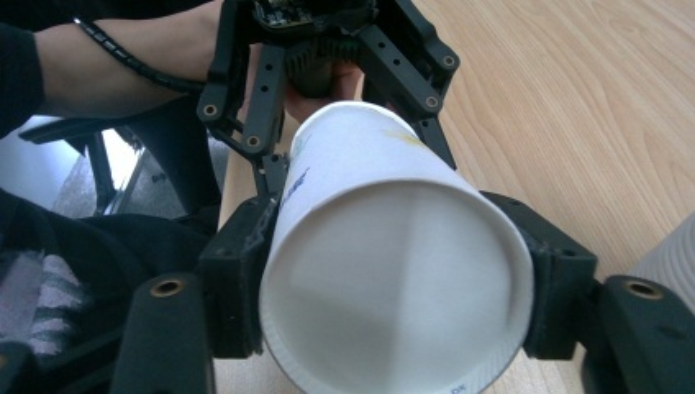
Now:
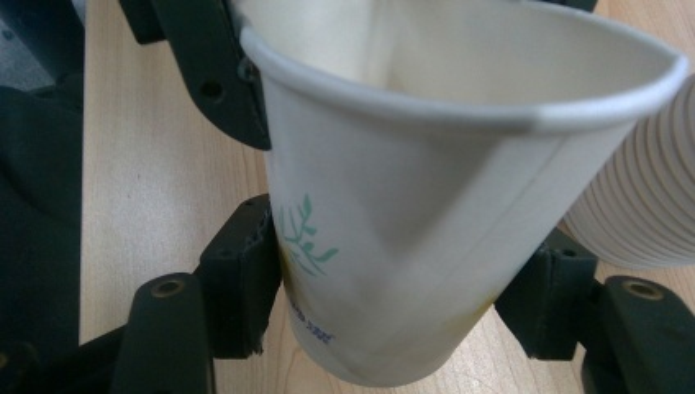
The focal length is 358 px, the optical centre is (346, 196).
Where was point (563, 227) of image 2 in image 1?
hidden
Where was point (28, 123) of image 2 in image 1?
[173, 245]
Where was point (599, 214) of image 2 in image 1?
hidden
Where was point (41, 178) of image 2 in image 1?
hidden
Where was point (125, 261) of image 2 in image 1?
hidden
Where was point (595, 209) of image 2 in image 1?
hidden
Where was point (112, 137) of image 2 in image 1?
hidden
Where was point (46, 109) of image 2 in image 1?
[186, 234]
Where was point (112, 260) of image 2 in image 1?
hidden
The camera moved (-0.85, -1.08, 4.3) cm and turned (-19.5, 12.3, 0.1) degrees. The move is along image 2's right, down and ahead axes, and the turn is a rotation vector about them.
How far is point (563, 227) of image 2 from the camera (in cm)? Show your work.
Match in image 1: hidden, so can't triangulate
Estimated depth ≈ 18.8 cm
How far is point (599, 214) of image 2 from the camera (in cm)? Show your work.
Match in image 1: hidden, so can't triangulate
Estimated depth ≈ 16.4 cm
